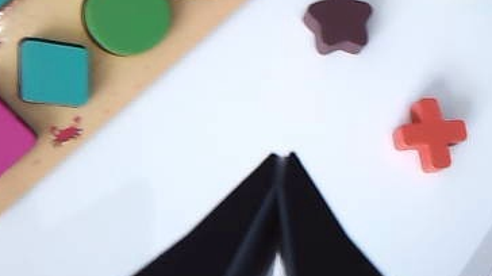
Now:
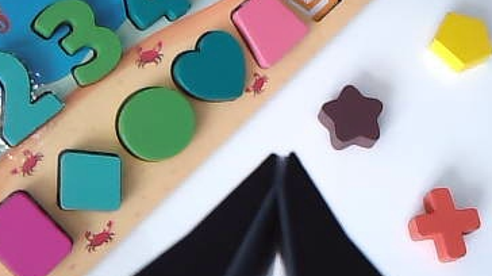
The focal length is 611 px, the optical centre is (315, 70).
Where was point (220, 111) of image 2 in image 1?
[198, 6]
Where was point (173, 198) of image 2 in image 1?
[144, 96]
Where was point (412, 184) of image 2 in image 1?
[399, 93]
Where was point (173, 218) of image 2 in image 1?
[144, 117]
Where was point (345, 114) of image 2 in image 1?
[332, 17]
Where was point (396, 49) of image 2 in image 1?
out of view
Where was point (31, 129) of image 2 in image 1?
out of view
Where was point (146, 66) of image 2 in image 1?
out of view
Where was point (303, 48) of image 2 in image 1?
out of view
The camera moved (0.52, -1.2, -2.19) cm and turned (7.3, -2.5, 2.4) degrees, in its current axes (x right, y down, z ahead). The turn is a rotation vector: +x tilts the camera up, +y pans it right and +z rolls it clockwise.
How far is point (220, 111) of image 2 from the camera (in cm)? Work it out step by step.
In image 1: (198, 6)
Lens distortion: small
With the camera's turn undone = (198, 6) rotated by (-7.3, 2.5, -2.4) degrees = (225, 89)
Parallax in y = 89 - 111 = -22 px
Pixels from centre = 89 - 70 = 19 px
Depth = (focal length × move down - pixels from centre × move ahead) / parallax = (611 × (-1.2) - 19 × (-2.19)) / (-22) = (-733.2 - (-41.61)) / (-22) = -691.59 / (-22) = 31.4 cm
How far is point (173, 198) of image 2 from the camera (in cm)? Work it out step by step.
In image 1: (144, 96)
Lens distortion: small
With the camera's turn undone = (144, 96) rotated by (-7.3, 2.5, -2.4) degrees = (173, 181)
Parallax in y = 181 - 198 = -17 px
Pixels from centre = 181 - 70 = 111 px
Depth = (focal length × move down - pixels from centre × move ahead) / parallax = (611 × (-1.2) - 111 × (-2.19)) / (-17) = (-733.2 - (-243.09)) / (-17) = -490.11 / (-17) = 28.8 cm
